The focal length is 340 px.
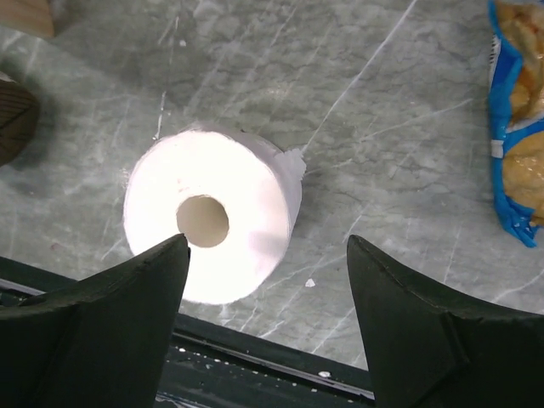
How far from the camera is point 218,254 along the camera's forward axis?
213 mm

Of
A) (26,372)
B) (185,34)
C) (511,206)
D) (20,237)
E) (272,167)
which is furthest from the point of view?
(20,237)

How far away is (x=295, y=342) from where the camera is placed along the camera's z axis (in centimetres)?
33.2

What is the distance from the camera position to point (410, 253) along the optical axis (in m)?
0.30

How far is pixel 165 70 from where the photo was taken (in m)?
0.30

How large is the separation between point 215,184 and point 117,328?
126mm

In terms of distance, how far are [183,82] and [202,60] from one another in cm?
2.6

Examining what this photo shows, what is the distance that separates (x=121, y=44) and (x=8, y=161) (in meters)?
0.16

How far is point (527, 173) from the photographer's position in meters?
0.24

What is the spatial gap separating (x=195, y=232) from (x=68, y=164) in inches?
7.82

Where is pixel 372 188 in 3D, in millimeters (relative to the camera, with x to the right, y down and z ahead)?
(82, -12, 292)

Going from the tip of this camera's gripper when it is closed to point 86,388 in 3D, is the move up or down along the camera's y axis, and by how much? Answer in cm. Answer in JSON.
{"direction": "down", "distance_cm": 2.4}

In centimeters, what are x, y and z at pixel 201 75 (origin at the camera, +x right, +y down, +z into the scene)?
(-6.8, -11.2, 29.3)

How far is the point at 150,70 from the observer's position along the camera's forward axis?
0.978ft

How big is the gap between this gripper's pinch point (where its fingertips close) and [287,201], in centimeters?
6.2

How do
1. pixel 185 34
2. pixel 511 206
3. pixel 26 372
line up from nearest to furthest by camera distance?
1. pixel 26 372
2. pixel 511 206
3. pixel 185 34

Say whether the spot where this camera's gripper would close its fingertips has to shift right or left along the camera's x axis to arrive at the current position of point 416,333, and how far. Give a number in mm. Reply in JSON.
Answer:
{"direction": "right", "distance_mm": 36}

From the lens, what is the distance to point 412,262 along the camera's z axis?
0.30 meters

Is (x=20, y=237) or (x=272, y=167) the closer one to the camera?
(x=272, y=167)

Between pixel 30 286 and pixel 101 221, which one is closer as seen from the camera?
pixel 101 221

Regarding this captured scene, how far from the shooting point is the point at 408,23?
10.36 inches

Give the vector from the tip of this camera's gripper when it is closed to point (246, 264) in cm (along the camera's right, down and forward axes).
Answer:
(-1.5, 2.1, 6.2)

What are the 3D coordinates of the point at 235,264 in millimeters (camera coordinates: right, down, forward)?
(-28, 40, 212)

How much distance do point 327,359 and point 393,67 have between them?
27.7 cm

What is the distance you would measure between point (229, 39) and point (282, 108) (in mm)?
74

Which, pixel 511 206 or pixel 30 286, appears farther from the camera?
pixel 30 286

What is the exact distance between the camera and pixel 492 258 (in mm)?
289
